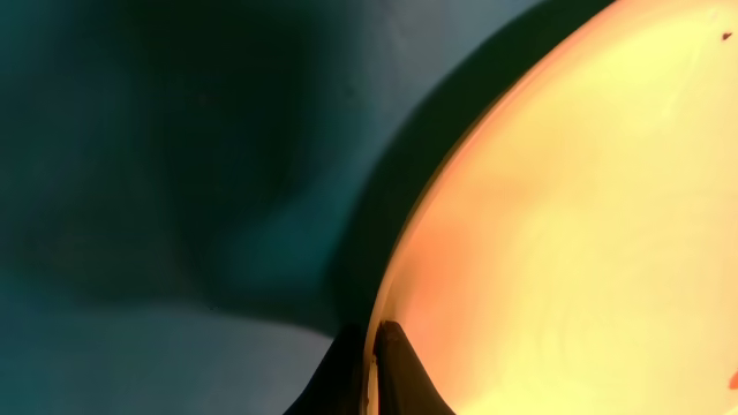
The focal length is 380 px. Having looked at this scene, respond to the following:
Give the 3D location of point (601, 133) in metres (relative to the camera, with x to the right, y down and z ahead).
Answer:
(0.055, -0.018, 0.088)

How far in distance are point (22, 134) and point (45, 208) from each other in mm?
15

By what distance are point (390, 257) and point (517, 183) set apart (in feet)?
0.113

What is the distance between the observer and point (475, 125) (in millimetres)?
81

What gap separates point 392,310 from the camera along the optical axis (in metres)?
0.092

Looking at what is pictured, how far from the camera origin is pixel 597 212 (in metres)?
0.095

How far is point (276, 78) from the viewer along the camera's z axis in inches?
2.94

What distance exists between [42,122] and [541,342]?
12.6 centimetres

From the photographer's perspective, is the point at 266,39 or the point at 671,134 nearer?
the point at 266,39

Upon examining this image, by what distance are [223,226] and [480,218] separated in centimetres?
5.9

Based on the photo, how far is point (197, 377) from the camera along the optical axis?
97 mm

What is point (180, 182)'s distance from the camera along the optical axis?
0.079 m

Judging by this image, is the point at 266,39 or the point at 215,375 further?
the point at 215,375

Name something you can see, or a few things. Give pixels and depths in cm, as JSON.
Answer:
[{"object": "yellow-green plate", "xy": [554, 231], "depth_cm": 9.3}]

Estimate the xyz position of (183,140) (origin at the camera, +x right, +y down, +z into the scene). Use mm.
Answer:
(-38, -14, 76)

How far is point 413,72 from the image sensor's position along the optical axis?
0.079m

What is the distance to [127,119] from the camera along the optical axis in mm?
72
